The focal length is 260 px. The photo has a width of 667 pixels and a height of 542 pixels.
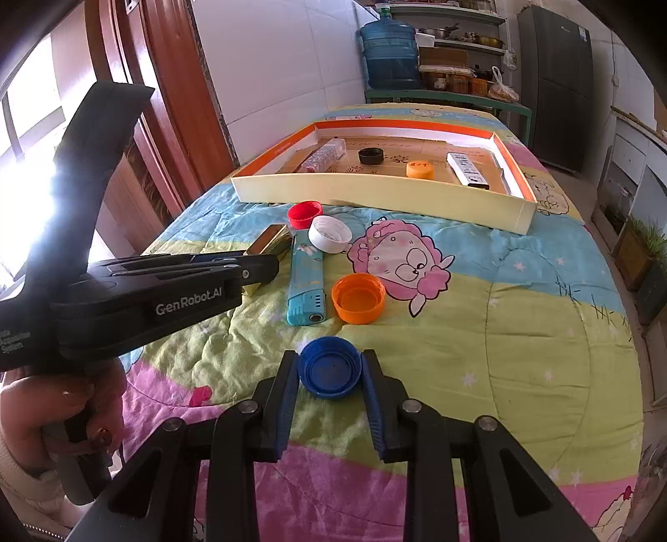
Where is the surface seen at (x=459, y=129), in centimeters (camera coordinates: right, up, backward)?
(19.4, 24.5, -29.3)

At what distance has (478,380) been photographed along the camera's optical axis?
10.9 centimetres

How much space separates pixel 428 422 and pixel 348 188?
19.3 centimetres

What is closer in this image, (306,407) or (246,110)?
(306,407)

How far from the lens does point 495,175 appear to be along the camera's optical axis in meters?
0.23

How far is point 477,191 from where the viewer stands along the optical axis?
16.4 cm

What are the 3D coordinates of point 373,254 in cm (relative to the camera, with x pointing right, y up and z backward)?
(3.0, 2.7, -17.9)

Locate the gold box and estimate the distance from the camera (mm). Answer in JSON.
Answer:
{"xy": [269, 242], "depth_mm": 183}

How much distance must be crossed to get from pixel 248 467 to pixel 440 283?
5.69 inches

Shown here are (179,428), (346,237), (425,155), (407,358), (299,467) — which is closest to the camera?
(179,428)

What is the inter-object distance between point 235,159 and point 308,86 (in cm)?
36.2

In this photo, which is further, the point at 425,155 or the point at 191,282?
the point at 425,155

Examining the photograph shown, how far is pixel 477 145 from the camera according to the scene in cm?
29.5

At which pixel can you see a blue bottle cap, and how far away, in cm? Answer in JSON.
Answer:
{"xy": [329, 371], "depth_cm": 12.1}

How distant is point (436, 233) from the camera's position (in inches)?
7.11

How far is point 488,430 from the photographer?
0.06 metres

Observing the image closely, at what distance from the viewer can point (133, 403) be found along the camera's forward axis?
0.12m

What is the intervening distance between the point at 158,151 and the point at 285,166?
216 millimetres

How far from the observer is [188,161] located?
0.31 m
